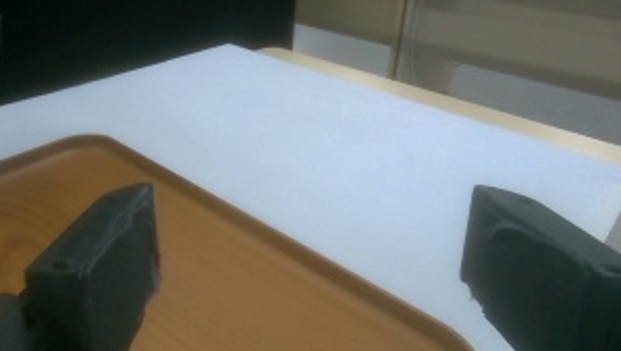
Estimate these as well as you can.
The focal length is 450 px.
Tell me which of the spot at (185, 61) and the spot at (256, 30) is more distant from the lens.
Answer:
the spot at (256, 30)
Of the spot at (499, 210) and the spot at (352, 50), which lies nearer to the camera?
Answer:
the spot at (499, 210)
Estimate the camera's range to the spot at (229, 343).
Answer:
about 237 mm
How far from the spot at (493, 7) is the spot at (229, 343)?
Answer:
about 1573 mm
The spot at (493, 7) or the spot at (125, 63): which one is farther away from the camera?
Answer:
the spot at (493, 7)
